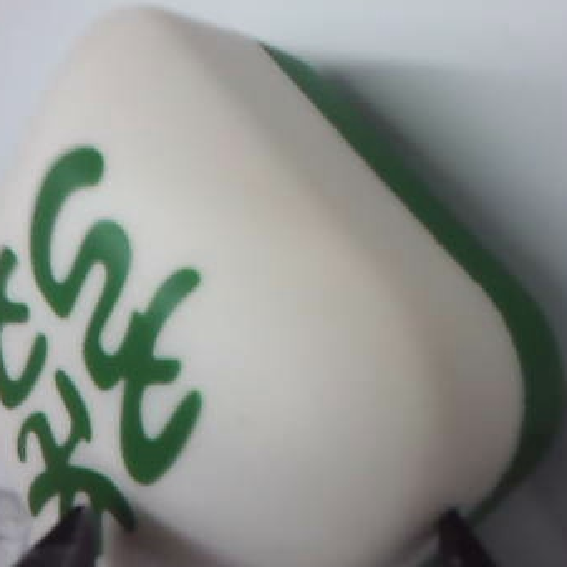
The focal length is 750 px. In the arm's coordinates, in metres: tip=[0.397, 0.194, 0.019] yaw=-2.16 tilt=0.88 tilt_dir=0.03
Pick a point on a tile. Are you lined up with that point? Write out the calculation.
Tile: at (290, 322)
Where the gripper would land if it went straight down: (262, 513)
Gap right in the picture ≈ 0.003 m
Gap up in the picture ≈ 0.024 m
Picture right, in the arm's axes = (cos(yaw), sin(yaw)) = (cos(-2.16), sin(-2.16)) = (-0.556, -0.831)
Picture up, in the arm's axes = (-sin(yaw), cos(yaw)) = (0.831, -0.556)
Move = gap right * picture right + gap up * picture up = 0.003 * (-0.556, -0.831) + 0.024 * (0.831, -0.556) = (0.018, -0.016) m
New position = tip + move = (0.397, 0.194) + (0.018, -0.016) = (0.415, 0.178) m
Length of the move = sqrt(0.018^2 + (-0.016)^2) = 0.024 m
Lined up (within 0.02 m)? 0.024 >= 0.02, so no
